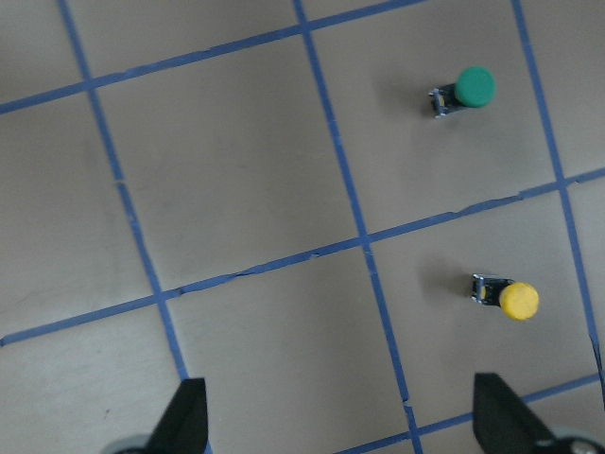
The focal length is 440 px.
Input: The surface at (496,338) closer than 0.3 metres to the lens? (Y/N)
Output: N
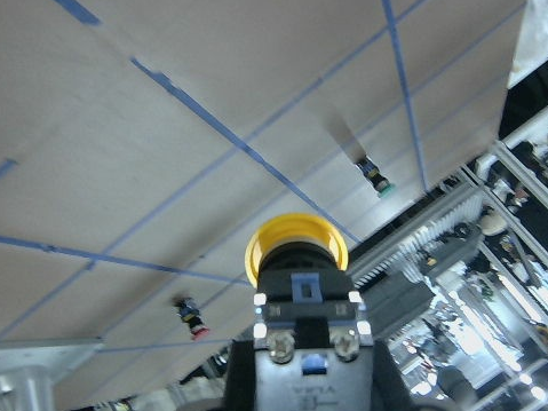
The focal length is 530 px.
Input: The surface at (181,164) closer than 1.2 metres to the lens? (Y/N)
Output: Y
